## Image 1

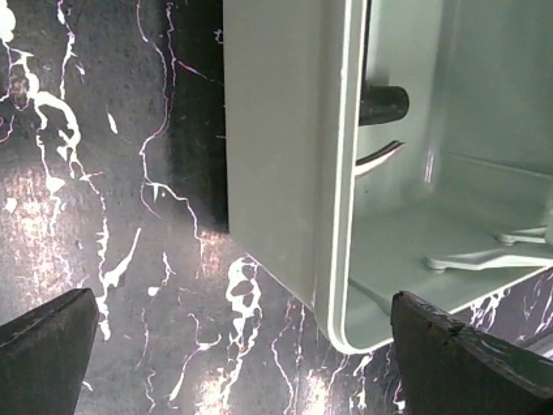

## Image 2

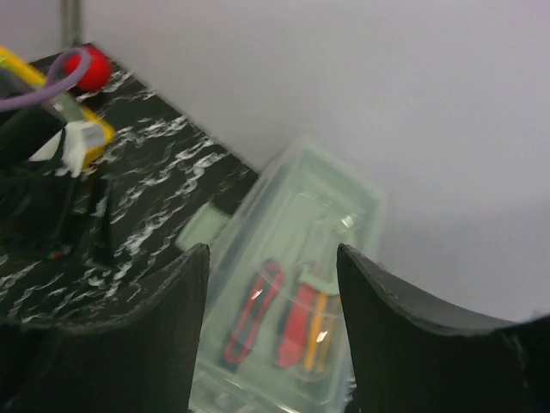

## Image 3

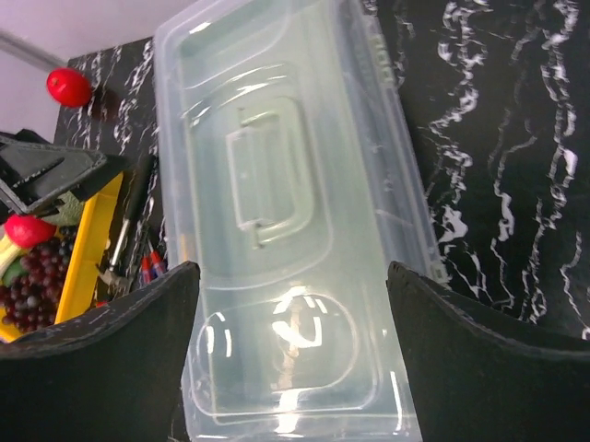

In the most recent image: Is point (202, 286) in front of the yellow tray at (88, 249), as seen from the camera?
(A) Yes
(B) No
A
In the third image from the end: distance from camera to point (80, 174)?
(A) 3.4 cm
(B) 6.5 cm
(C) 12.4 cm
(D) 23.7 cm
D
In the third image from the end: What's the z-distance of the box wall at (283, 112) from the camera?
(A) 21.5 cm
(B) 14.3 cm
A
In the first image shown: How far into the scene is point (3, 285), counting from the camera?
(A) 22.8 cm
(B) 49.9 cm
A
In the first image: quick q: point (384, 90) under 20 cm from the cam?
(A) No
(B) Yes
A
